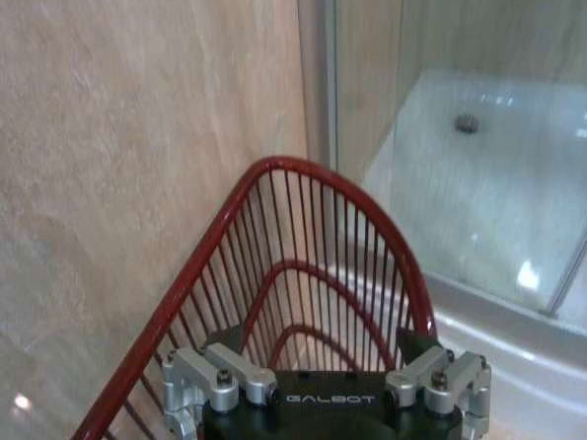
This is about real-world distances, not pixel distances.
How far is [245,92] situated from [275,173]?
92 millimetres

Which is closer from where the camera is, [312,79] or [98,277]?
[98,277]

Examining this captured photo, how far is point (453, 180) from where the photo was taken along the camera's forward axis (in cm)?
44.7

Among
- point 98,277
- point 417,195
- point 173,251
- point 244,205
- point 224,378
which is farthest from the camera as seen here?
point 417,195

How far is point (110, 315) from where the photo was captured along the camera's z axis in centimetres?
28.8

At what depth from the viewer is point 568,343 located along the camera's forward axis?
1.415ft

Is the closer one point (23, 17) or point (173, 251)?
point (23, 17)

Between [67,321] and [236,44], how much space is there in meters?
0.241

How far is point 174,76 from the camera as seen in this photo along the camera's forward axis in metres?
0.286

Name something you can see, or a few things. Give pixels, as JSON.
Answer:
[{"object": "hamper", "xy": [310, 226]}]

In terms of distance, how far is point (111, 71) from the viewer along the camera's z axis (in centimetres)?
24.4

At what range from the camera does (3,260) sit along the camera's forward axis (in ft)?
0.708

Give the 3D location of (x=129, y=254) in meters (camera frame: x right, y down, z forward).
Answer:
(-0.146, 0.023, 0.291)

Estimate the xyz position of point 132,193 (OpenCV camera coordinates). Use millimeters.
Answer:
(-137, -17, 280)

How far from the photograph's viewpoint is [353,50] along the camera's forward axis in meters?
0.438

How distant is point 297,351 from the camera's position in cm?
58.4

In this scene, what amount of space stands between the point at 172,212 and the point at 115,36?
123mm

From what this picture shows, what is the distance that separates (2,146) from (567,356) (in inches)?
24.97
